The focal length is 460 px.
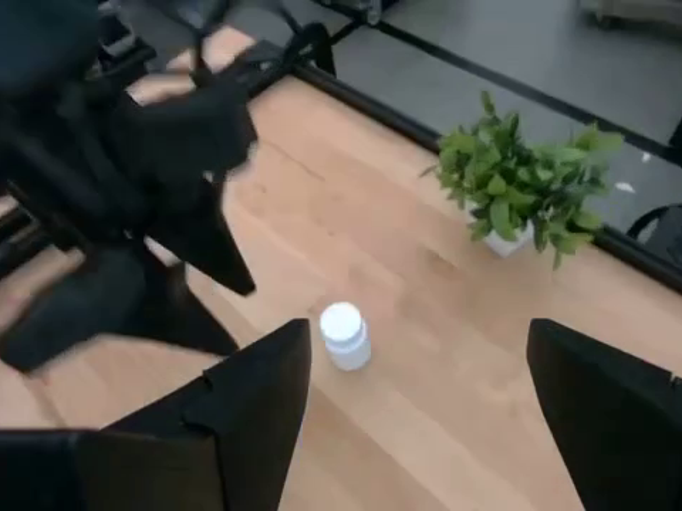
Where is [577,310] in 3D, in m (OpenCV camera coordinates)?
(0.235, 0.054, 0.439)

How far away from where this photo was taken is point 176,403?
0.067 meters

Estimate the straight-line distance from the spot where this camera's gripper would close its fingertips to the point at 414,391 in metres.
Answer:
0.338

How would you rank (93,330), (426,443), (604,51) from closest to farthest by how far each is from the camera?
(93,330) → (426,443) → (604,51)

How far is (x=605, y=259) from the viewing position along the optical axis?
0.462m

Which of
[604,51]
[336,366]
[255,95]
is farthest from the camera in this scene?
[604,51]

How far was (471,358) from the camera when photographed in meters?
0.432

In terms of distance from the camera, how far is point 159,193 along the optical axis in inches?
9.20

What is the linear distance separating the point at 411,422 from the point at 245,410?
37.4 centimetres

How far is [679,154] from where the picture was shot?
60.94 inches

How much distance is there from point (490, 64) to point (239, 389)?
218.4 centimetres

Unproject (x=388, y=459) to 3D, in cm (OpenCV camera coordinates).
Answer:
(4.2, 17.8, 39.7)

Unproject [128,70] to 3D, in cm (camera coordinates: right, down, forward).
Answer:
(-96.0, -84.2, 215.2)

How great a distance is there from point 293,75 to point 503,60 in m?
1.605

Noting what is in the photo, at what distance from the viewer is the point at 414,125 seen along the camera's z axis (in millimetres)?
590

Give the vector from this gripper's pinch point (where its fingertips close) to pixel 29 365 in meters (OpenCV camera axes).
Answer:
(-0.140, 0.024, 0.079)

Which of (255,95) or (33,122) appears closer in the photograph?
(33,122)

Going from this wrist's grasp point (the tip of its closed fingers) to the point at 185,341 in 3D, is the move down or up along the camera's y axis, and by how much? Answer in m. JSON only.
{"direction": "down", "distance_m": 0.027}

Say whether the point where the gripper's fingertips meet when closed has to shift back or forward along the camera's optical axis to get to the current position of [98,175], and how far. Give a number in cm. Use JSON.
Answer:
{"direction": "forward", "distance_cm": 10.7}

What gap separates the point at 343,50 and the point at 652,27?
1.396 meters

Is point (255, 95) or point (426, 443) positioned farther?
point (255, 95)

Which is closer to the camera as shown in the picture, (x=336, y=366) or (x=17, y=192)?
(x=17, y=192)

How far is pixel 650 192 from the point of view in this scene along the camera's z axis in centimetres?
148.7

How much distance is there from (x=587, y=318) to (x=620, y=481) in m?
0.415

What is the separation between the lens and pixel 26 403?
18.87 inches

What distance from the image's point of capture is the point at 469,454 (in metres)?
0.388

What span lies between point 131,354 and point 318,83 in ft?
1.430
